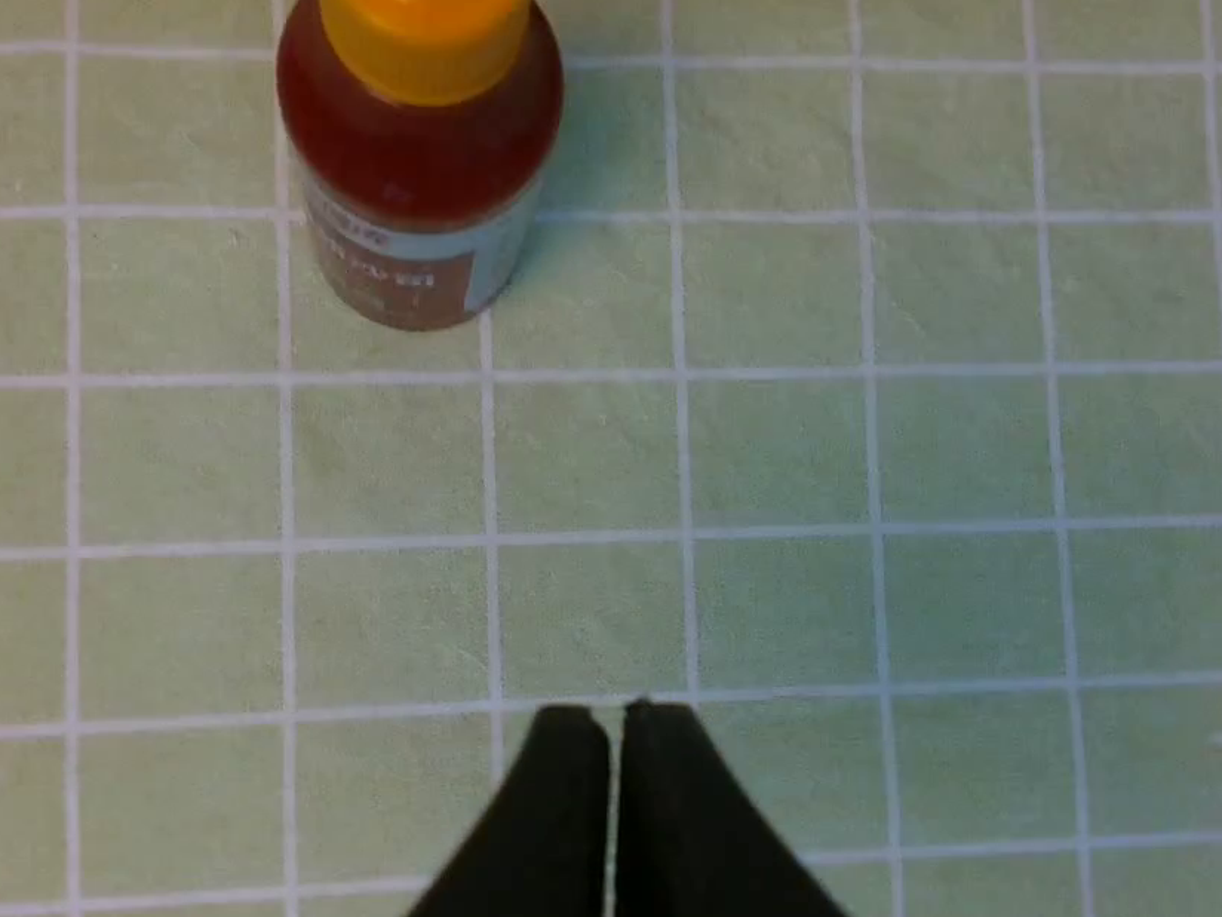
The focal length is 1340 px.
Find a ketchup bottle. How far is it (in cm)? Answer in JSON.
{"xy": [421, 67], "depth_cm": 19.4}
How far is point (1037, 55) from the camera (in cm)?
35.1
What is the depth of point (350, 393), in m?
0.32
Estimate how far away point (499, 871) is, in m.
0.09
